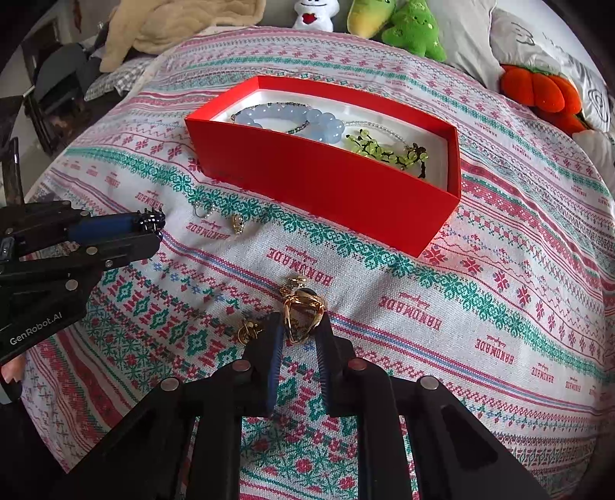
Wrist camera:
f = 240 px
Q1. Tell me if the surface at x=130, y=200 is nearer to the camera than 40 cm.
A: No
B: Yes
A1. B

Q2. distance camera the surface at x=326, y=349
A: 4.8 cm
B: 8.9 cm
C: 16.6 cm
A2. B

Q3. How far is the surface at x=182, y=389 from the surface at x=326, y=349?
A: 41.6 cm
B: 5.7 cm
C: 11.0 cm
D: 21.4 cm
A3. B

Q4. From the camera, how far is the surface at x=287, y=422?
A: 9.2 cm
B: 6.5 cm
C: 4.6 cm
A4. A

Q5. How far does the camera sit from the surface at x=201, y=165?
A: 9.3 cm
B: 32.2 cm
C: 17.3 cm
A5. C

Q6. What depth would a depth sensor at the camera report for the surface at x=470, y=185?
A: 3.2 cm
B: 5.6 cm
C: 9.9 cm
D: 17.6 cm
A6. D

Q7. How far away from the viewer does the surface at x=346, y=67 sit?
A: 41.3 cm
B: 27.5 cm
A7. B

